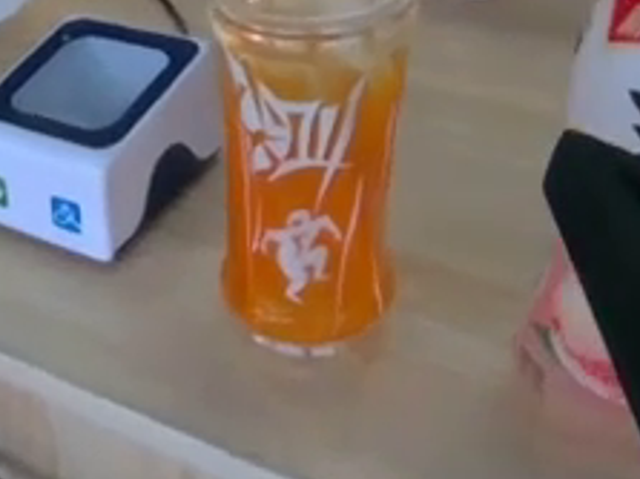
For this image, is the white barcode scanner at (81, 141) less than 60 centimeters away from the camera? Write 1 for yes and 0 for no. 1
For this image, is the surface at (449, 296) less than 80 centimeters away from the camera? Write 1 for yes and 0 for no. 1
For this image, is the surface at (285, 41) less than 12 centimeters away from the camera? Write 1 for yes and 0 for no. 0
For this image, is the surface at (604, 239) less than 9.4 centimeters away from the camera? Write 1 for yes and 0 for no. 0
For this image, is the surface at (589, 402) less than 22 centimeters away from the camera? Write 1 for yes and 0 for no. 0
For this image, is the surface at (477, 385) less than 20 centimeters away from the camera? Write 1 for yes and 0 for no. 0
